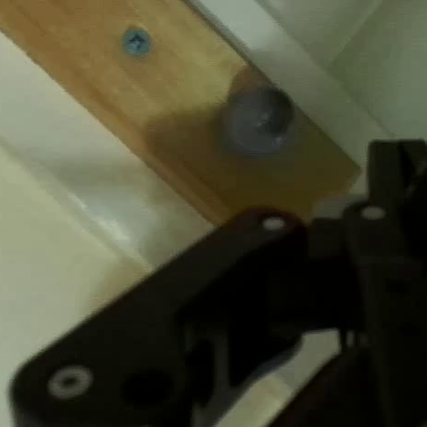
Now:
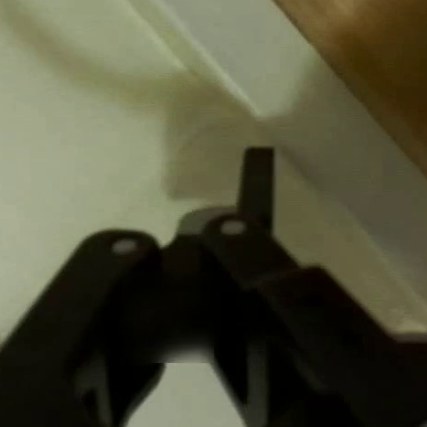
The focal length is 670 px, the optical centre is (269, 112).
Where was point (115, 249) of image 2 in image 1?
on the gripper
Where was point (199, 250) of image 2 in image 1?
on the gripper
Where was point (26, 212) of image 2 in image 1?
out of view
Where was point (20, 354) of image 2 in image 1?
on the gripper
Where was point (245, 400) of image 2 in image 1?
on the gripper
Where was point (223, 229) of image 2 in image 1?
on the gripper
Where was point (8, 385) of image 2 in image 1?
on the gripper
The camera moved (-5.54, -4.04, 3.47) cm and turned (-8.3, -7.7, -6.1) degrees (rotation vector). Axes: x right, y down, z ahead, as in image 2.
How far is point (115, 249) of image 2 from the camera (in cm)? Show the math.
Match in image 1: it moves with the camera, so can't triangulate
Depth by eye ≈ 11.2 cm
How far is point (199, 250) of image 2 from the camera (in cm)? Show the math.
Match in image 1: it moves with the camera, so can't triangulate
Depth by eye ≈ 12.1 cm
